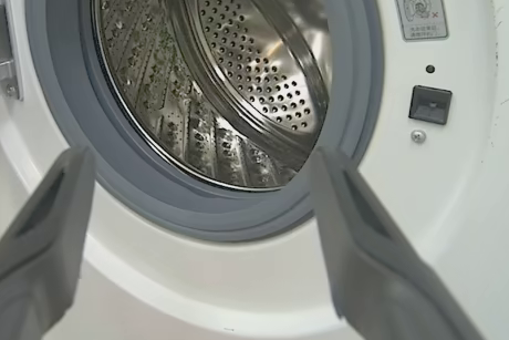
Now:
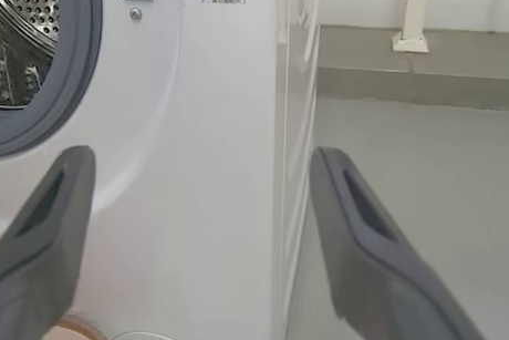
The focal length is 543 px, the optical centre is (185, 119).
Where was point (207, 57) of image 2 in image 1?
[505, 205]
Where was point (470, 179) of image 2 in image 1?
out of view
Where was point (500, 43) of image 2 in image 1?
out of view
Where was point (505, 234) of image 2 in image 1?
out of view
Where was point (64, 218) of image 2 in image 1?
on the gripper
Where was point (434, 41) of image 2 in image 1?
out of view
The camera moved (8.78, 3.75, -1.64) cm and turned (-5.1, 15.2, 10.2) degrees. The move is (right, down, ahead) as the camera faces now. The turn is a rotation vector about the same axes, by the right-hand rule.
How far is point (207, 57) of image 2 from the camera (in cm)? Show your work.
In image 1: (505, 205)
Lens distortion: small
With the camera's turn undone = (505, 205) rotated by (5.1, -15.2, -10.2) degrees = (338, 110)
Parallax in x = 338 - 207 = 131 px
Pixels from centre = 338 - 185 = 153 px
Depth = (focal length * move right - pixels from centre * move ahead) / parallax = (543 * 8.78 - 153 * (-1.64)) / 131 = (4767.54 - (-250.92)) / 131 = 5018.46 / 131 = 38.3 cm
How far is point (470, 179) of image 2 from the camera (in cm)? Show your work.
In image 1: out of view, so can't triangulate
Depth by eye ~ 97.3 cm
